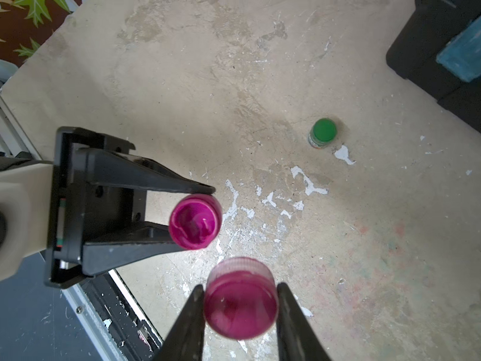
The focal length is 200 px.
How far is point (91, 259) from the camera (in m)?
0.13
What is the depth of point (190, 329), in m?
0.07
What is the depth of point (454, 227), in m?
0.27
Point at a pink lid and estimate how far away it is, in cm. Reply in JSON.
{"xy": [196, 214], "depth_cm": 12.5}
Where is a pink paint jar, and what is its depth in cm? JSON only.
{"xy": [240, 301], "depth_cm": 8.4}
